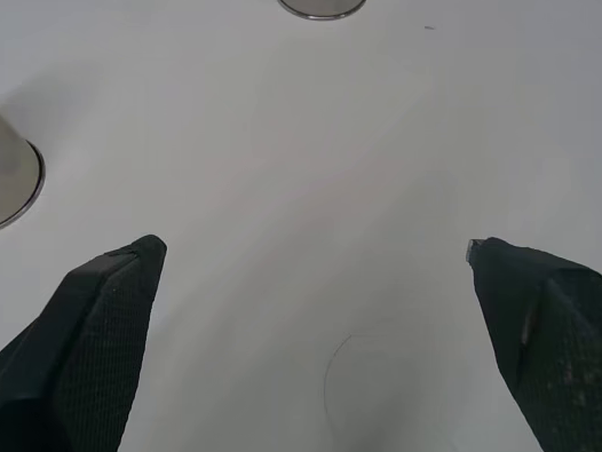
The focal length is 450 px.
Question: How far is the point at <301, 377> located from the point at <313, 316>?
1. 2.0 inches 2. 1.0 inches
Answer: 2

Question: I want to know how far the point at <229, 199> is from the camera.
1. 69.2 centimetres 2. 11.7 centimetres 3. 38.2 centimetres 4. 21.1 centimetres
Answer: 4

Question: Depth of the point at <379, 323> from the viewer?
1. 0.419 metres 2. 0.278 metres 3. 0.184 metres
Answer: 3

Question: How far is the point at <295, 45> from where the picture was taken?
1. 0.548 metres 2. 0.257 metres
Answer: 2

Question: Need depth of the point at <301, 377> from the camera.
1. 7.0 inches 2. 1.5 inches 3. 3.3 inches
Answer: 1

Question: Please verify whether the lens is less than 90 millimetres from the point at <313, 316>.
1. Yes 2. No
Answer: 2

